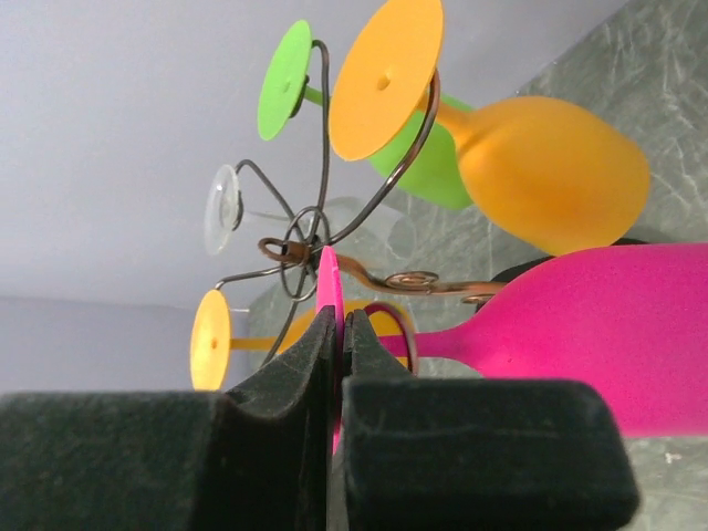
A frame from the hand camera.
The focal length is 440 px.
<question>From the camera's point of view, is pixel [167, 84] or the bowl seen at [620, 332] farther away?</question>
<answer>pixel [167, 84]</answer>
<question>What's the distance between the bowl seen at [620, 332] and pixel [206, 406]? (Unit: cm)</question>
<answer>roughly 15.4 centimeters</answer>
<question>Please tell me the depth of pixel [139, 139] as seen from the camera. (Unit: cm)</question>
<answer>roughly 52.9 centimeters</answer>
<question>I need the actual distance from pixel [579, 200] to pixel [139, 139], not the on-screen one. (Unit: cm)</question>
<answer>roughly 50.5 centimeters</answer>
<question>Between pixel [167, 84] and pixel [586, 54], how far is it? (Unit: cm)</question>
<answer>roughly 45.6 centimeters</answer>
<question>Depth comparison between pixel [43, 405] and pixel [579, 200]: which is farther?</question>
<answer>pixel [579, 200]</answer>
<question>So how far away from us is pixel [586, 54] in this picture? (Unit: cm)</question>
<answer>roughly 47.2 centimeters</answer>
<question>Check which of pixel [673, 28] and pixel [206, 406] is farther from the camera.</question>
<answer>pixel [673, 28]</answer>
